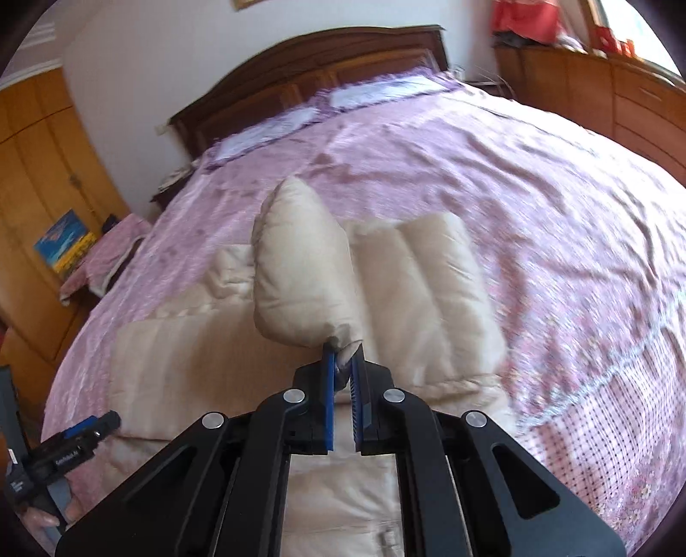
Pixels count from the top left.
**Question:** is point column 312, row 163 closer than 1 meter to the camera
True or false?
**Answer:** true

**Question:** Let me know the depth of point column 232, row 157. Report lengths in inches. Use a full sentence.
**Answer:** Point column 232, row 157 appears at a camera distance of 49 inches.

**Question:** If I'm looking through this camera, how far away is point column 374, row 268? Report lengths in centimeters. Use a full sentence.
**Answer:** Point column 374, row 268 appears at a camera distance of 20 centimeters.

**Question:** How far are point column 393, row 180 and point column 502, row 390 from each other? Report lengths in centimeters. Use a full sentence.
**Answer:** The Euclidean distance from point column 393, row 180 to point column 502, row 390 measures 39 centimeters.

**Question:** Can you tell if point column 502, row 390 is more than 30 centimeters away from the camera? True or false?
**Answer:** false

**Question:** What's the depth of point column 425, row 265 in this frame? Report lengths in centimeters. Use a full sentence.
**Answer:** In camera coordinates, point column 425, row 265 has a depth of 19 centimeters.

